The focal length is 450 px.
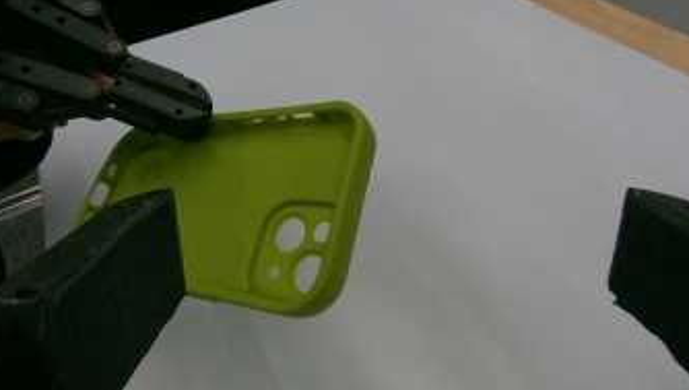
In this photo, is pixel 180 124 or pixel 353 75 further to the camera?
pixel 353 75

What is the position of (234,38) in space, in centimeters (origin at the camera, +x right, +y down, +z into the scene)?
(-11.9, -17.0, 47.9)

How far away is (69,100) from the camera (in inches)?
7.11

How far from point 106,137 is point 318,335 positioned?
0.26 m

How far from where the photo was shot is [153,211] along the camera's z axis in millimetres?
81

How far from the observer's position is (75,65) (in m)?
0.20

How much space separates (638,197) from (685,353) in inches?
1.14

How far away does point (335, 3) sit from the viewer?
0.51 meters

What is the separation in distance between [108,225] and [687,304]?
9.9cm

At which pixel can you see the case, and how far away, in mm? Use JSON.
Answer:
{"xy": [250, 205], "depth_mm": 173}

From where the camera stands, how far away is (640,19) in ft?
1.53

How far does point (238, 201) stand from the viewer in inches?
7.00

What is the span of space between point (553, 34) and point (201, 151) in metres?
0.38

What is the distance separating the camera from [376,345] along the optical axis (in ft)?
0.79

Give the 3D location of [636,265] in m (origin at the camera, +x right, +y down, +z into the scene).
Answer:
(0.058, 0.014, 0.088)

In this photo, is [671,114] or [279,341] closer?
[279,341]

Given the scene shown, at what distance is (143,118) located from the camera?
7.50 inches

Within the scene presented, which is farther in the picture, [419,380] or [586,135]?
[586,135]
